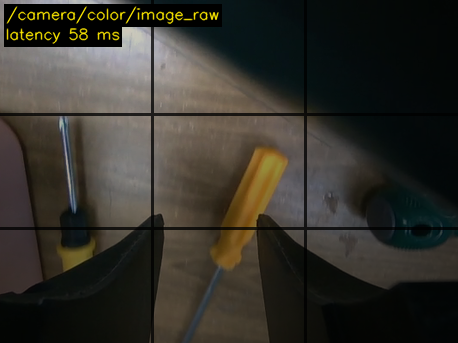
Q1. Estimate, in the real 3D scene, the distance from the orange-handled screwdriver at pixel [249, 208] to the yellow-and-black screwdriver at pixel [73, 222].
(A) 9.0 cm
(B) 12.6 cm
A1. A

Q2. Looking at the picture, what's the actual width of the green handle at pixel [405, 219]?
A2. 2.7 cm

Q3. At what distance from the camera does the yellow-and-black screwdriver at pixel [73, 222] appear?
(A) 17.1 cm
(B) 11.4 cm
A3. A

